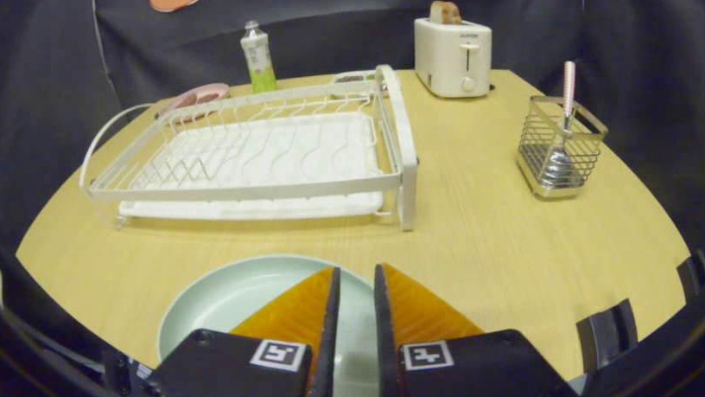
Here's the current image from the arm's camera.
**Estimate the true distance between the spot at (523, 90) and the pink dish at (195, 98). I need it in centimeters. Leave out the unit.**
94.2

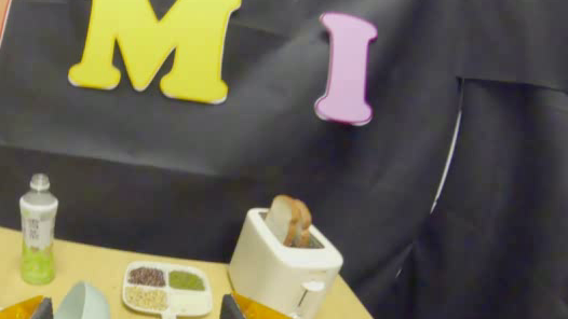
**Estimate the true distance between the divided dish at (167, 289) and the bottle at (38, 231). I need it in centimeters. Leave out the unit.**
26.2

